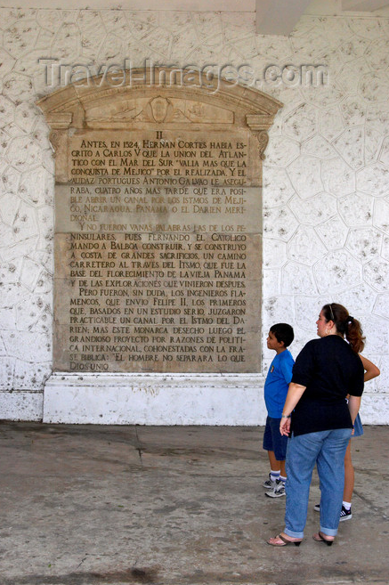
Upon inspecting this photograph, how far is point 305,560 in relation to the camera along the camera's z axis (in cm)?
332

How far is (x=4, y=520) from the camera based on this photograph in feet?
12.5

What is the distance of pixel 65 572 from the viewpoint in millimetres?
3110

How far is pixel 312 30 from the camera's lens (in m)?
7.13

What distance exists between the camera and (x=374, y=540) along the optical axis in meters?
3.61

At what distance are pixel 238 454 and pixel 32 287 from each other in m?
2.89

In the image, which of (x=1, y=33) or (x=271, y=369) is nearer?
(x=271, y=369)

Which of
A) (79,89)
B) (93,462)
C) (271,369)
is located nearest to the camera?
(271,369)

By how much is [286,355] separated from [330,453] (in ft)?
3.01

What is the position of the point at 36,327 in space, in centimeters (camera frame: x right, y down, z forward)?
(-169, 37, 690)

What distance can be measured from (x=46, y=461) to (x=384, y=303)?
400cm

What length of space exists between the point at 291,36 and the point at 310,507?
5128 mm

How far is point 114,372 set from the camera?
270 inches

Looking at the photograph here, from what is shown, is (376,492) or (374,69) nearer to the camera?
(376,492)

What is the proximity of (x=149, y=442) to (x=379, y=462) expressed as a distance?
80.8 inches

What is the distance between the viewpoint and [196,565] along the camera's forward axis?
3.21 metres

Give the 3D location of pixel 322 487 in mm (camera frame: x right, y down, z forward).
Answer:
(710, 1080, 3569)

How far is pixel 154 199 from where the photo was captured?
22.8 ft

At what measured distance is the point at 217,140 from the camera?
700 centimetres

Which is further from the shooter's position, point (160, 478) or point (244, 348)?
point (244, 348)

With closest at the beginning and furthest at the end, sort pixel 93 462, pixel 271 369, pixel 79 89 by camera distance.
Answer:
pixel 271 369
pixel 93 462
pixel 79 89

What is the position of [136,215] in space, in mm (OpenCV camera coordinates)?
(-621, -822, 6923)

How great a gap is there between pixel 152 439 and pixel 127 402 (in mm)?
721
